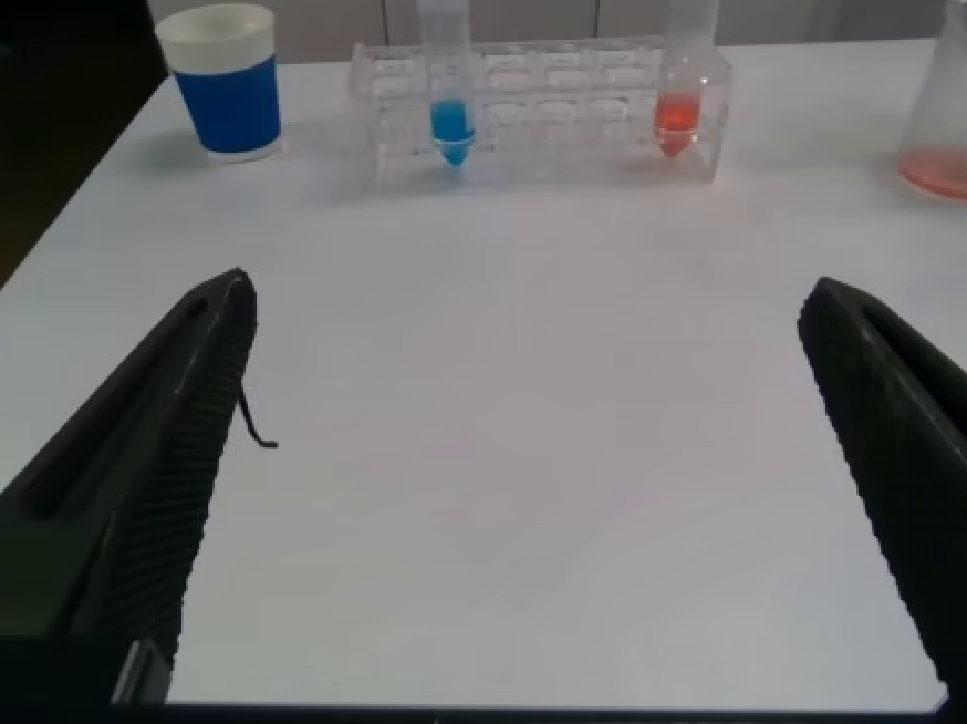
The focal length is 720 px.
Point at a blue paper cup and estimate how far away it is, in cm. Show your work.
Pixel: (220, 100)
Endpoints: (213, 5), (223, 160)
Size in pixels = √((223 - 213)² + (160 - 5)²) = 155 px
Actual size ≈ 10.9 cm
Depth = focal length · actual size / size in pixels = 720 · 10.9 / 155 = 50.6 cm
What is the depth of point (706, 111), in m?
0.455
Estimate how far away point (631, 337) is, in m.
0.362
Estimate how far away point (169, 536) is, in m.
0.084
